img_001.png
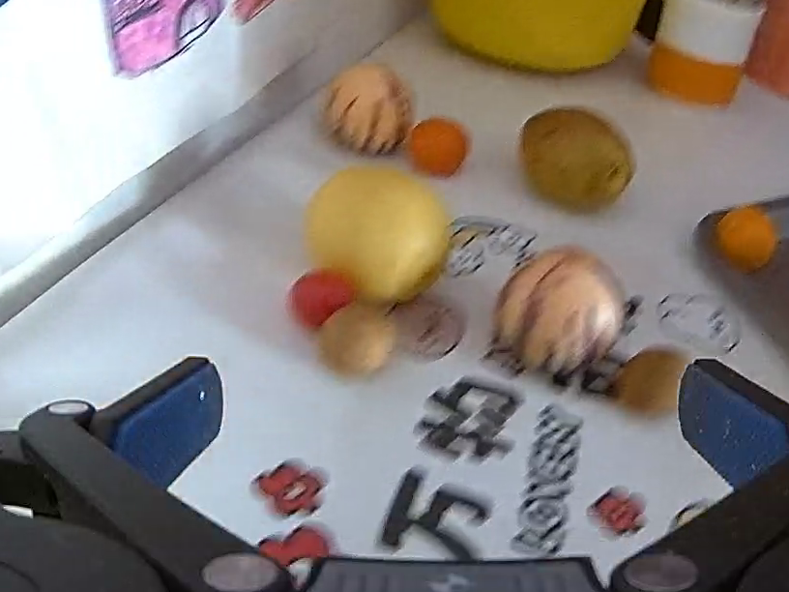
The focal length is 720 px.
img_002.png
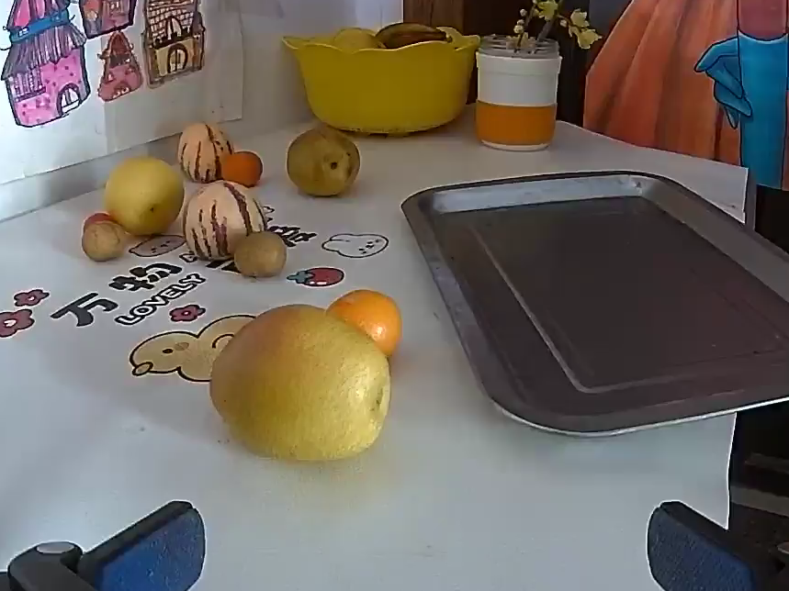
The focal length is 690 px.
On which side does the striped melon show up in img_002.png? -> Left
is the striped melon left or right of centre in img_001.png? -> Right
